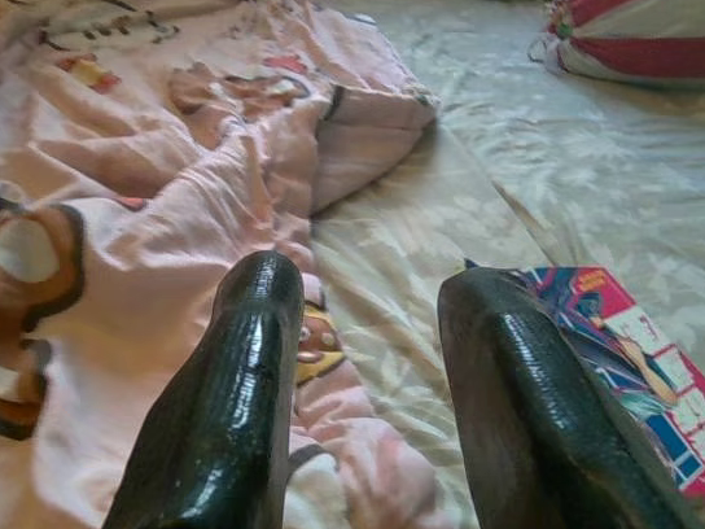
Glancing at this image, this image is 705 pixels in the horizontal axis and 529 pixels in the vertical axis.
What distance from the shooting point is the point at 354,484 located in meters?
0.24

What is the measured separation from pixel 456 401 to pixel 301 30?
86.3 centimetres

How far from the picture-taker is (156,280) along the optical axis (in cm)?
32.2

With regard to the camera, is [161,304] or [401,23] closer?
[161,304]

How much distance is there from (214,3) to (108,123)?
0.51m

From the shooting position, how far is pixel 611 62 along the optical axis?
0.84m

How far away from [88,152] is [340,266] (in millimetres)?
223

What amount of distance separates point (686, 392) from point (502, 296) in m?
0.34

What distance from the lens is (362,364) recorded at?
1.165ft

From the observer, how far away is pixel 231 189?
0.41m

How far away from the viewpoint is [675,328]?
0.42m

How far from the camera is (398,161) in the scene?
0.58 metres

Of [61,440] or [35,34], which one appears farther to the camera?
[35,34]

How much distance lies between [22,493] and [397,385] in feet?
0.71

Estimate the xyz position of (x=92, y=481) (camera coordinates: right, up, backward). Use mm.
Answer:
(-120, -100, -235)

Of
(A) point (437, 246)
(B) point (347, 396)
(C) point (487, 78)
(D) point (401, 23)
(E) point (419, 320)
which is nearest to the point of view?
(B) point (347, 396)

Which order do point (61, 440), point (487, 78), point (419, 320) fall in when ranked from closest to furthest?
point (61, 440) → point (419, 320) → point (487, 78)

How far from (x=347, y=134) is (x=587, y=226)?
0.843ft

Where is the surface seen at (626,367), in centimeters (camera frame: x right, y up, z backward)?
(19.0, -7.2, -36.8)

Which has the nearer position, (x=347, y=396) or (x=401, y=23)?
(x=347, y=396)

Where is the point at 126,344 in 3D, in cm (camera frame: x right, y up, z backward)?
(-13.5, -4.8, -30.7)

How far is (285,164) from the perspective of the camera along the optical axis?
1.468ft

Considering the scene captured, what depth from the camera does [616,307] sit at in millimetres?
421
